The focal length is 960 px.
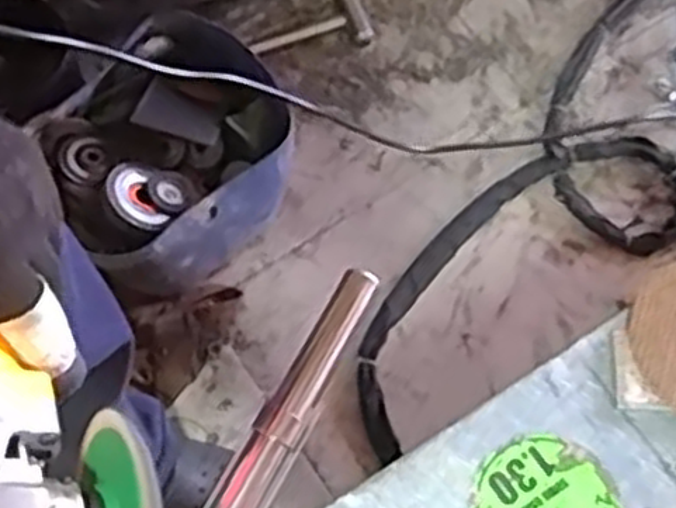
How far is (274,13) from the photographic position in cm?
164.1

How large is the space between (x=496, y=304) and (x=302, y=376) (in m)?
1.027

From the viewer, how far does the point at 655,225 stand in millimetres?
1481

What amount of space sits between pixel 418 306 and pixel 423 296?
17 mm

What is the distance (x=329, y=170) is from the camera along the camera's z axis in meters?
1.509

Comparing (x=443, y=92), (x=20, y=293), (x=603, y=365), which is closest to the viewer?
(x=20, y=293)

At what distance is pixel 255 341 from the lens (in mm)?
1383

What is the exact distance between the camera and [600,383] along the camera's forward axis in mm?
458

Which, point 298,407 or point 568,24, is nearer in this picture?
point 298,407

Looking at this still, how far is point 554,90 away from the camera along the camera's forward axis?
157.2 cm

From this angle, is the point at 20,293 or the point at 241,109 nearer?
the point at 20,293

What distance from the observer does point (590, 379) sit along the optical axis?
0.458 meters

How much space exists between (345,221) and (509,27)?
44.4cm

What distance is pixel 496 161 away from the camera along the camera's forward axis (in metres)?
1.496

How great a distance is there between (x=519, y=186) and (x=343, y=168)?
270 mm

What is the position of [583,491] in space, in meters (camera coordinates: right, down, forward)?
(0.110, 0.107, 0.438)

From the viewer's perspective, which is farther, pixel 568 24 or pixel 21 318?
pixel 568 24

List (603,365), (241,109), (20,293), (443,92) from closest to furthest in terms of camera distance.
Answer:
(20,293)
(603,365)
(241,109)
(443,92)

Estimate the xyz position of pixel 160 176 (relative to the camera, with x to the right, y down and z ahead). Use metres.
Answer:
(-0.239, -0.104, 1.288)

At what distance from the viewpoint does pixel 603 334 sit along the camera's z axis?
1.536ft

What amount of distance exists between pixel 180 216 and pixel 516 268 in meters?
0.522

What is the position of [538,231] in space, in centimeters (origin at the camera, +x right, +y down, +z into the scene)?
(30.0, -3.3, 146.8)

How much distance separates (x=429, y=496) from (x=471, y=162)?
1.103 m
